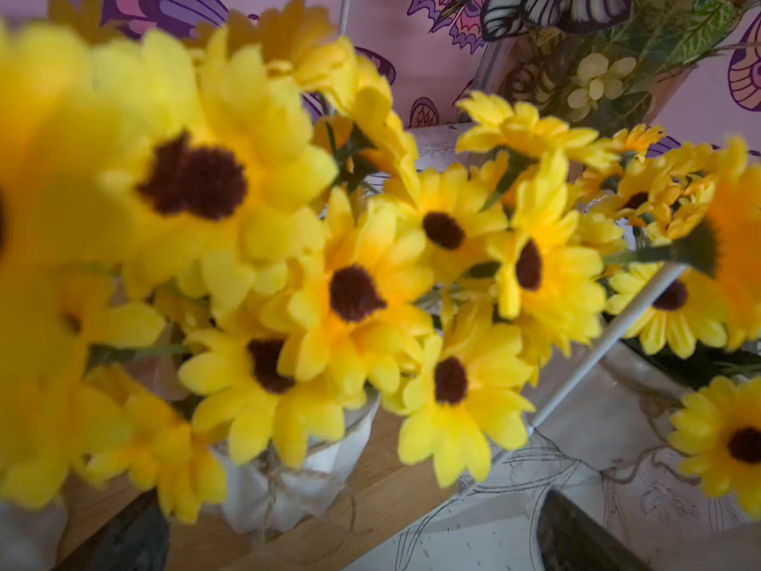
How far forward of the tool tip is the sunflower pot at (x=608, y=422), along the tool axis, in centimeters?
9.1 cm.

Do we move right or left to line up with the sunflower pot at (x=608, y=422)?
I'm going with right.

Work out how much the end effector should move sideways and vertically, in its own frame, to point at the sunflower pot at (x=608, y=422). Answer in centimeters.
It's 14.0 cm right and 6.0 cm down.

